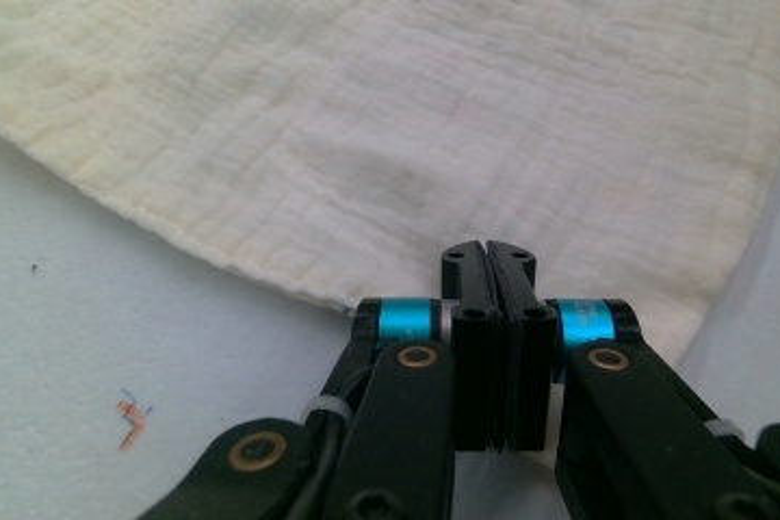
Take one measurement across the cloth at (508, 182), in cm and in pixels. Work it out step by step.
Actual size: about 19.9 cm
Edge pixels: (70, 182), (770, 182)
Size in the image = 770 - 70 = 700 px
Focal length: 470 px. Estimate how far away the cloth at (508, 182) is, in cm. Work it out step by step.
Distance = focal length * actual size / size in the image = 470 * 19.9 / 700 = 13.4 cm
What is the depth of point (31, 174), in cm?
13.9
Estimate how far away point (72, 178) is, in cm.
13.3
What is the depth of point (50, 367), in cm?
11.2
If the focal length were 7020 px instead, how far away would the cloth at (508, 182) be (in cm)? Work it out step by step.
Distance = focal length * actual size / size in the image = 7020 * 19.9 / 700 = 199.6 cm
